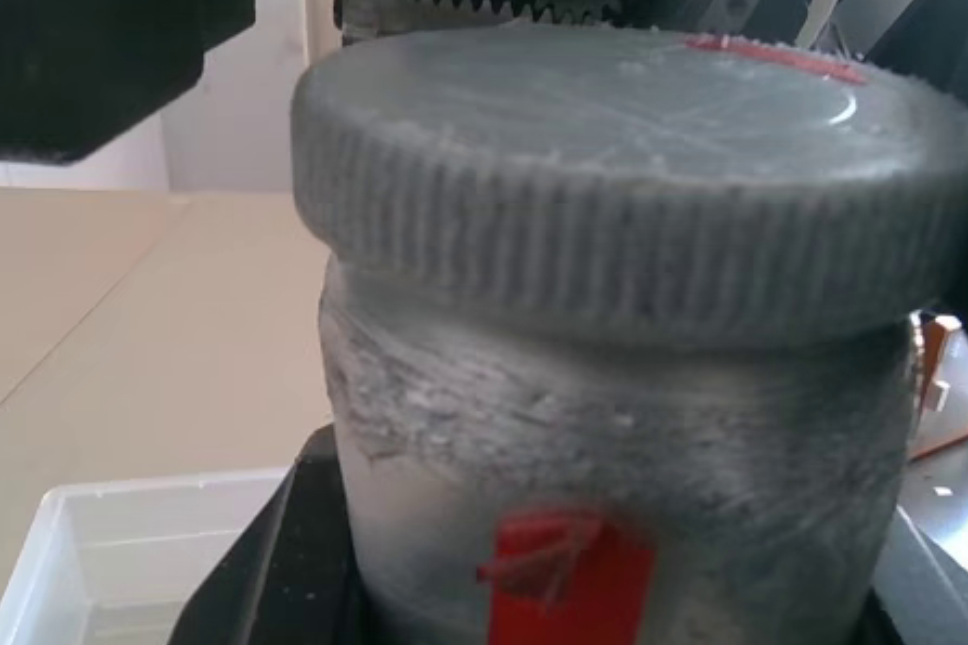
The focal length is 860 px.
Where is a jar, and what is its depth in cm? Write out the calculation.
Pixel: (618, 550)
Opposite edges: (338, 456), (904, 456)
Span in the image = 904 − 338 = 566 px
Physical span ≈ 4.0 cm
Depth = focal length × physical span ÷ span in the image = 860 × 4.0 ÷ 566 = 6.1 cm
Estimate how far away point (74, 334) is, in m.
0.491
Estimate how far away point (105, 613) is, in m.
0.294
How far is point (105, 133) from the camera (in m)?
0.091
